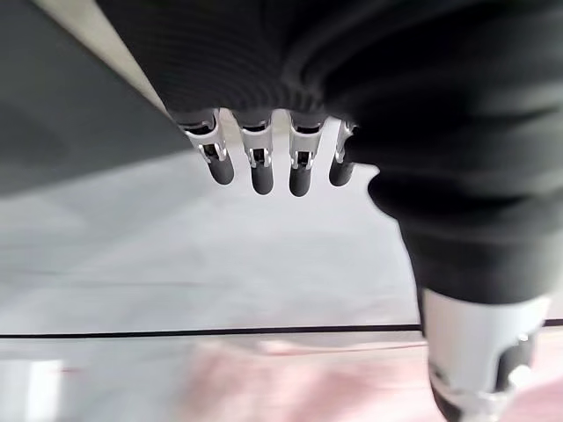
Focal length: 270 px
1. Compute the depth of the spot at pixel column 144, row 40 in camera coordinates. A rough figure will do.
approximately 7 cm
2. Quick one: depth of the spot at pixel column 63, row 34? A rough figure will do.
approximately 16 cm
3. Which one is more distant from the lens: the spot at pixel column 240, row 99 or the spot at pixel column 148, row 107?
the spot at pixel column 148, row 107
4. From this vantage point, how far off is the spot at pixel column 212, row 122? A rough figure will do.
approximately 11 cm
5. So how far is the spot at pixel column 148, row 107 from the spot at pixel column 144, row 40? A rough figure will do.
approximately 21 cm
6. Depth check: which is nearer the camera, the spot at pixel column 75, row 49 or the spot at pixel column 520, row 117?
the spot at pixel column 520, row 117
